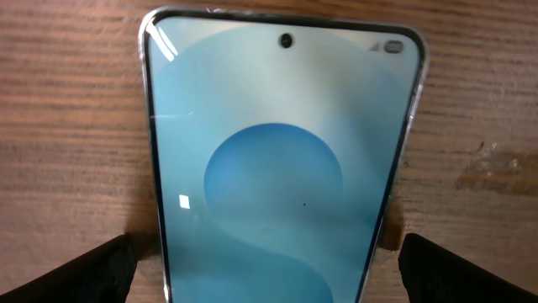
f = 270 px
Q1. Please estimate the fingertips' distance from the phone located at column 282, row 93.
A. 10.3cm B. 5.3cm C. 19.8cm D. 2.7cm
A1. B.

